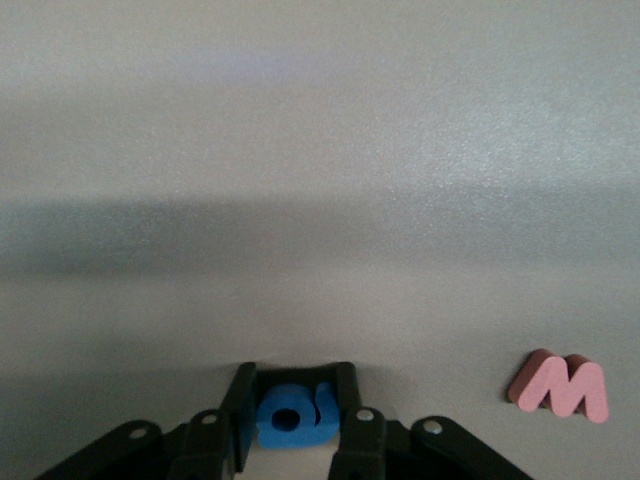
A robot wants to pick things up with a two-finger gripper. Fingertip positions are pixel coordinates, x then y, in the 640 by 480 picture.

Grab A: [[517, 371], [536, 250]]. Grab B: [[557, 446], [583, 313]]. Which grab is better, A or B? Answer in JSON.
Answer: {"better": "B", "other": "finger_hits_object"}

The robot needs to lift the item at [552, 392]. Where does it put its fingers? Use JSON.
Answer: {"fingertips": [[545, 433], [568, 325]]}

